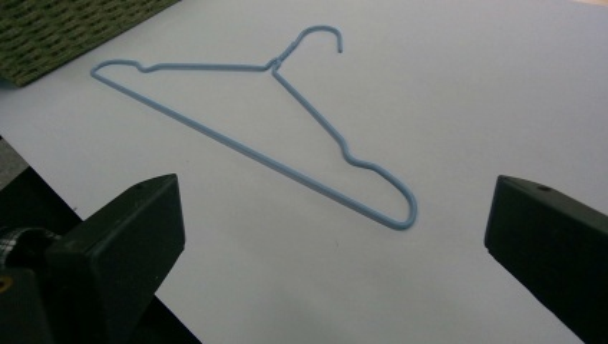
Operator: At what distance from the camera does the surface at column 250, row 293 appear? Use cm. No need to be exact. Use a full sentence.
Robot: From the lens, the surface at column 250, row 293 is about 20 cm away.
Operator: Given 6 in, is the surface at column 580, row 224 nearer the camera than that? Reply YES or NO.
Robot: YES
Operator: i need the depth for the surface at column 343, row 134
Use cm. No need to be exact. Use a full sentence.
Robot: The surface at column 343, row 134 lies at roughly 28 cm from the camera.
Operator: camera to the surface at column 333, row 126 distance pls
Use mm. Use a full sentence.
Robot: Along the camera's viewing axis, the surface at column 333, row 126 is 282 mm out.
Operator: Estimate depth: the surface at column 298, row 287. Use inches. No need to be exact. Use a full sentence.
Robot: From the viewpoint of this photo, the surface at column 298, row 287 is 8 in away.
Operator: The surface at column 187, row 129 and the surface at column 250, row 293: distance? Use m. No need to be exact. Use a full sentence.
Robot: The direct distance between the surface at column 187, row 129 and the surface at column 250, row 293 works out to 0.17 m.
